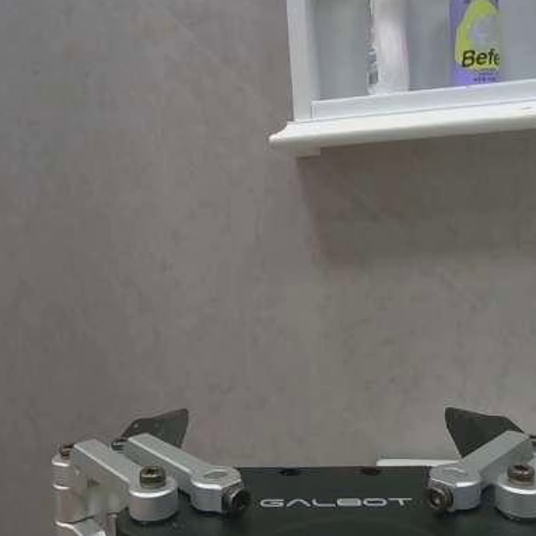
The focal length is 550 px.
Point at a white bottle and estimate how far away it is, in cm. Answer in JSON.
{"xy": [388, 21], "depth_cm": 53.1}
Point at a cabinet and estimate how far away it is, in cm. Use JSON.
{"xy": [455, 118], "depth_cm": 48.4}
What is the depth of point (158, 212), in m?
0.686
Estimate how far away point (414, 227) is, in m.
0.628
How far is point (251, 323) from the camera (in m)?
0.686
